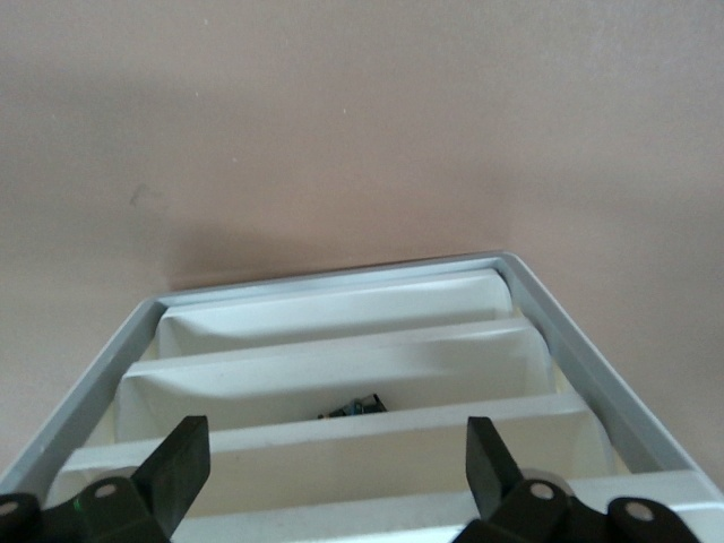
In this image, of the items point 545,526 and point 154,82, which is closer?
point 545,526

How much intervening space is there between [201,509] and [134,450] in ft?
0.160

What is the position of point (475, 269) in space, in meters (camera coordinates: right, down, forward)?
(0.081, -0.005, 0.322)

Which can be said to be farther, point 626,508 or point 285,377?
point 285,377

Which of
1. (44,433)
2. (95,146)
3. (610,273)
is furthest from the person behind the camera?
(610,273)

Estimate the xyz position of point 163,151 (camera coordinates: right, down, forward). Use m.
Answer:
(-0.136, -0.084, 0.292)

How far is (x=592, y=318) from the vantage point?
1.187ft

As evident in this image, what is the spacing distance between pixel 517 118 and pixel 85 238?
317 millimetres

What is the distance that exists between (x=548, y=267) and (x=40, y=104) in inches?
14.52

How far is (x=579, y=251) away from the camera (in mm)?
333

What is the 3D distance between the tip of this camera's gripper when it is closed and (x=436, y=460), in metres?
0.067

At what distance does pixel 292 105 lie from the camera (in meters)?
0.280

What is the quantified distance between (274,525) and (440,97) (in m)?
0.251

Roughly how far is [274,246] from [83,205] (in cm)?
13.7

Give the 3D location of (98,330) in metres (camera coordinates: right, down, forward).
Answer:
(-0.220, 0.045, 0.359)

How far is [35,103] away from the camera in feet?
0.909

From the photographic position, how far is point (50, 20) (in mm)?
256

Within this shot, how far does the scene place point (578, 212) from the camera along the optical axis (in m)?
0.317

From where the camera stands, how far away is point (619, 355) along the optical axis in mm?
380

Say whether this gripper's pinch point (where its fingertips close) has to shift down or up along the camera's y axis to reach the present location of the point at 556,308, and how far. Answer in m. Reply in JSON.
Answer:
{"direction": "up", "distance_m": 0.044}

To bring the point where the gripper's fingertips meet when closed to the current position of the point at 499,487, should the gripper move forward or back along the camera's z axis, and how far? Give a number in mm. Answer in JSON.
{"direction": "back", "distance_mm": 49}

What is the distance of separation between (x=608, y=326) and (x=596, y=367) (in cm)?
17.6

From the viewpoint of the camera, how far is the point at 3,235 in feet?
1.045

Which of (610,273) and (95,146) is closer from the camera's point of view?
(95,146)

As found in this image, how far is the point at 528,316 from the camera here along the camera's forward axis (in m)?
0.276

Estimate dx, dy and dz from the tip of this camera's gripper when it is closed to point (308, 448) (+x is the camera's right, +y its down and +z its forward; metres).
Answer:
(-0.016, 0.017, 0.037)

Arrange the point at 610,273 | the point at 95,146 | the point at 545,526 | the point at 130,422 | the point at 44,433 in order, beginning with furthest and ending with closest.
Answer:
the point at 610,273
the point at 95,146
the point at 130,422
the point at 44,433
the point at 545,526
